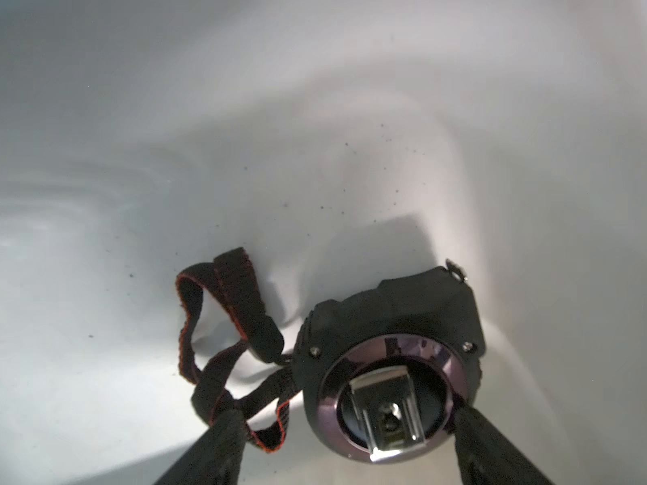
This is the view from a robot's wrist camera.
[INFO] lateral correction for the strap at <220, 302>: left
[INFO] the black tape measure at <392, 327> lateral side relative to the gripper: right
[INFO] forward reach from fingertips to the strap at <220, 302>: 2 centimetres
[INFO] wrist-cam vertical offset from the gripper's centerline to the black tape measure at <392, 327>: 3 centimetres up
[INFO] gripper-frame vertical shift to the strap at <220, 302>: 3 centimetres up
